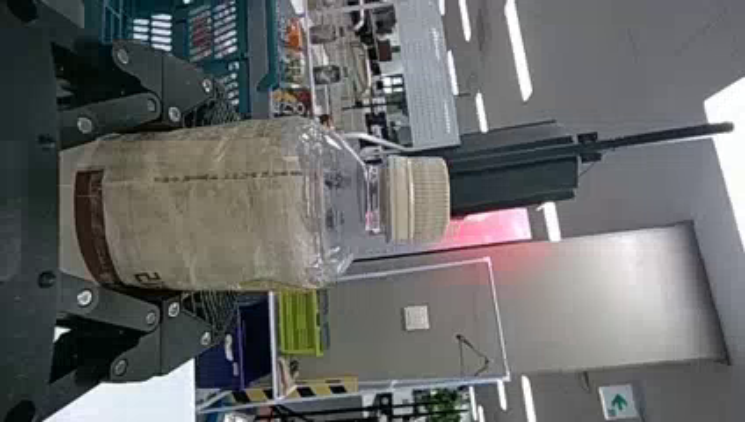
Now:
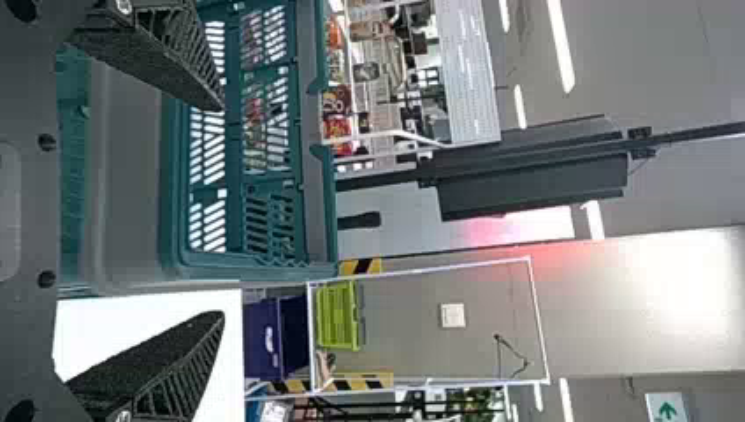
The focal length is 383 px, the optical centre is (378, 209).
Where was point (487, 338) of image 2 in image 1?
[449, 338]
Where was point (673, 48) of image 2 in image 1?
[618, 60]
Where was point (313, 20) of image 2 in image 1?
[265, 16]
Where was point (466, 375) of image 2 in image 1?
[430, 376]
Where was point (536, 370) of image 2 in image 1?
[497, 367]
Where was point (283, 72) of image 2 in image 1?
[234, 68]
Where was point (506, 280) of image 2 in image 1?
[468, 281]
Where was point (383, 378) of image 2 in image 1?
[347, 383]
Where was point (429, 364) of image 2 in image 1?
[394, 367]
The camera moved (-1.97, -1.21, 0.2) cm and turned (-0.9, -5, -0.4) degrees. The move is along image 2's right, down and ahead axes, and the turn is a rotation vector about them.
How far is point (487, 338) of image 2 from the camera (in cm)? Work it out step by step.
Match in image 1: (449, 338)
Lens distortion: small
With the camera's turn undone = (449, 338) rotated by (0.9, 5, 0.4) degrees = (483, 334)
Parallax in x = 483 - 487 = -4 px, too small to triangulate
Depth by eye ~ 202.1 cm
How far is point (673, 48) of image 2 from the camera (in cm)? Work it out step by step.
Match in image 1: (618, 60)
Lens distortion: small
With the camera's turn undone = (618, 60) rotated by (0.9, 5, 0.4) degrees = (670, 45)
Parallax in x = 670 - 673 = -3 px, too small to triangulate
Depth by eye ~ 247.6 cm
